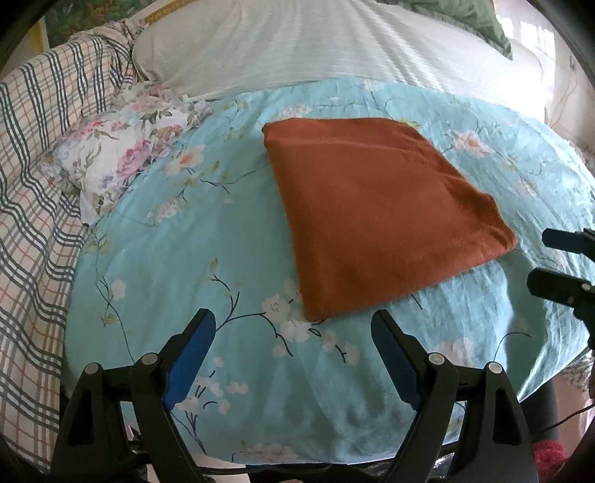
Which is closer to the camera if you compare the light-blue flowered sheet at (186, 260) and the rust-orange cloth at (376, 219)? The rust-orange cloth
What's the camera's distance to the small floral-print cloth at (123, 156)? 14.3 inches
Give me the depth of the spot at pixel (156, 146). 16.6 inches
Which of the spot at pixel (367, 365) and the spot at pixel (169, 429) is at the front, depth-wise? The spot at pixel (169, 429)
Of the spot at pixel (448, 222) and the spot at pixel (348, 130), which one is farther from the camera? The spot at pixel (348, 130)
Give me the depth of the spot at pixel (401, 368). 3.0 inches
